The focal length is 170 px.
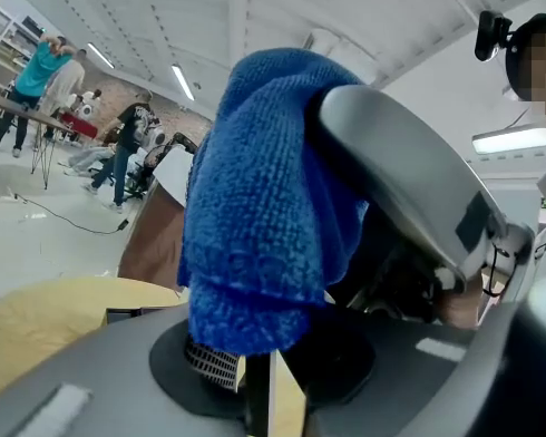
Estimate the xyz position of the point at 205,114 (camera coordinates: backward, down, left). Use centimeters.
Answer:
(-388.0, -284.2, 178.9)

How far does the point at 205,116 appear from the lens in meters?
3.884

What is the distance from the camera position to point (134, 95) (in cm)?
318.4

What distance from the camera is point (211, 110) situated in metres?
3.957

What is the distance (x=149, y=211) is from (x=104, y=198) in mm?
2194

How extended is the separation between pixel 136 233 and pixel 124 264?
212mm

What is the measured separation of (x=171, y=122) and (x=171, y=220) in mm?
4449

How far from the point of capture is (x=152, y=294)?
328 millimetres

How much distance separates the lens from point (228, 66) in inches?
89.57

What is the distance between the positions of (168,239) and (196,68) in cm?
388.4

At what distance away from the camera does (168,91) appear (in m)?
3.499

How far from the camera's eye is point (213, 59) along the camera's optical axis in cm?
220.2

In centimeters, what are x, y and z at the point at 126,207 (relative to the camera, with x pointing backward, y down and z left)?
(-204.2, -15.3, 224.7)

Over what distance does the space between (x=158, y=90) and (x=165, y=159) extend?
5.093 m

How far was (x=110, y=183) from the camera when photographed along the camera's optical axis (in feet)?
7.668

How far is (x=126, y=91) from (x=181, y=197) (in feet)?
18.713

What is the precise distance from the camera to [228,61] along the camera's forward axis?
2155mm

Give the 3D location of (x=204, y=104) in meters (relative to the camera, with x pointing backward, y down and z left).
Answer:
(-4.038, -3.324, 1.933)
